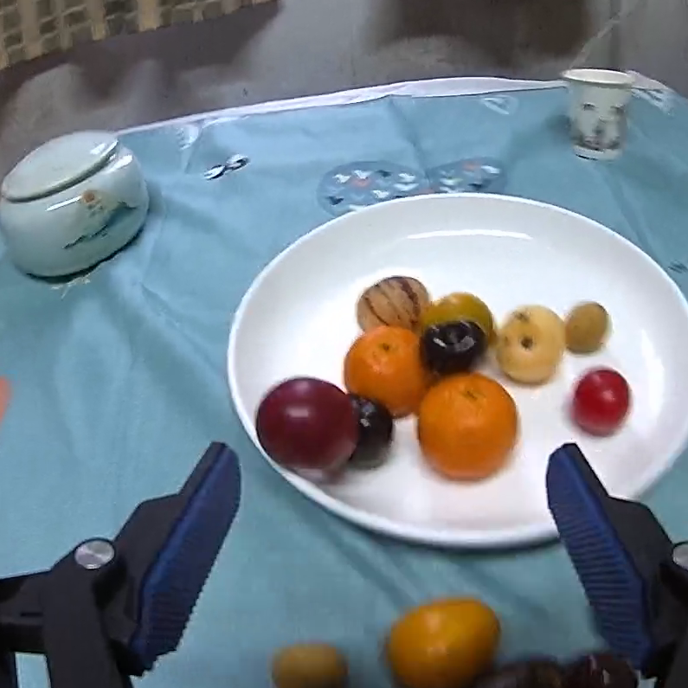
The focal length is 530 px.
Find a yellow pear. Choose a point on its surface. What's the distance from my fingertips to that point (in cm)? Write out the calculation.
Where the fingertips would meet: at (390, 448), depth ~ 13.1 cm
Yellow pear: at (530, 342), depth ~ 25.8 cm
Forward = object depth - fingertip depth = 25.8 - 13.1 = 12.7 cm
Right of the fingertips ~ 6.9 cm
Down from the fingertips ~ -1.9 cm
Total distance = sqrt(forward**2 + right**2 + down**2) = sqrt(12.7**2 + 6.9**2 + (-1.9)**2) = 14.6 cm
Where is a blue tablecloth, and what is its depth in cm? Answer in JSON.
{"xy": [132, 420], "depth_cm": 26.4}
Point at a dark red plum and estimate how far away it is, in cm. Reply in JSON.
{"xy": [307, 426], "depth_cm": 19.6}
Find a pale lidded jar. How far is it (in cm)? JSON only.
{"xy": [73, 203], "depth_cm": 34.2}
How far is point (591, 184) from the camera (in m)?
0.45
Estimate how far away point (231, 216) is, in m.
0.42
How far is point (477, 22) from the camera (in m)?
1.02
